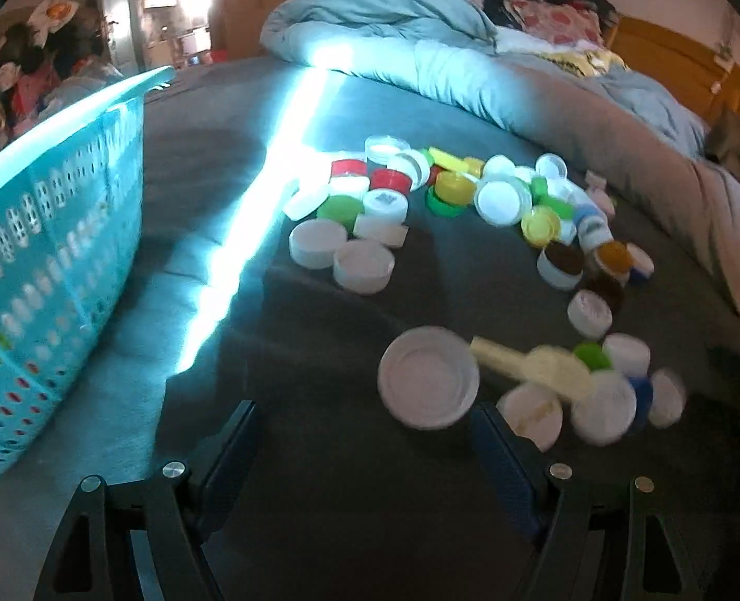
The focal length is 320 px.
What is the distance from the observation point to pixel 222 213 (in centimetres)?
19.5

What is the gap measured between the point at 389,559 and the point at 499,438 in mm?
56

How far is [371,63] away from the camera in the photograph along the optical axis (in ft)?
1.577

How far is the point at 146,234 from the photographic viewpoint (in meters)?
0.177

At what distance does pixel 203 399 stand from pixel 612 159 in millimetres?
462

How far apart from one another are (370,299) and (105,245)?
0.129 m

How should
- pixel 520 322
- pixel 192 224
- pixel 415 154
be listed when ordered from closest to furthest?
1. pixel 520 322
2. pixel 192 224
3. pixel 415 154

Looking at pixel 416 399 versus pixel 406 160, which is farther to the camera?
pixel 406 160

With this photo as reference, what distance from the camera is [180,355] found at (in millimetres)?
123

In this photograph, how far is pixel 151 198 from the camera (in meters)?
0.212

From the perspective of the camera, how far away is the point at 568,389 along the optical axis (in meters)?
0.112

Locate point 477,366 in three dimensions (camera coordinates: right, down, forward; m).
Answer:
(0.049, 0.029, 0.137)

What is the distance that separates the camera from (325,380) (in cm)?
12.6

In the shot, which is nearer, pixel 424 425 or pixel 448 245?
pixel 424 425

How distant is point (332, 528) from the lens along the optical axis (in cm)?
8.8

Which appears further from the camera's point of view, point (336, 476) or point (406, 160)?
point (406, 160)

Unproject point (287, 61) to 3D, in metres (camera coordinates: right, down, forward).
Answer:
(-0.213, -0.632, 0.648)

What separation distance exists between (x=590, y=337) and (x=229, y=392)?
0.192 metres

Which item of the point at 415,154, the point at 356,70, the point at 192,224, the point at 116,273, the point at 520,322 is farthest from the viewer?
the point at 356,70

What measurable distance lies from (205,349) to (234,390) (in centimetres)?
2.5

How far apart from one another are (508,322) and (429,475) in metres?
0.091

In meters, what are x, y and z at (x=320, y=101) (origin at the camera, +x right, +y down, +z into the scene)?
(-0.070, -0.285, 0.390)

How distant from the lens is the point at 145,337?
0.410 ft
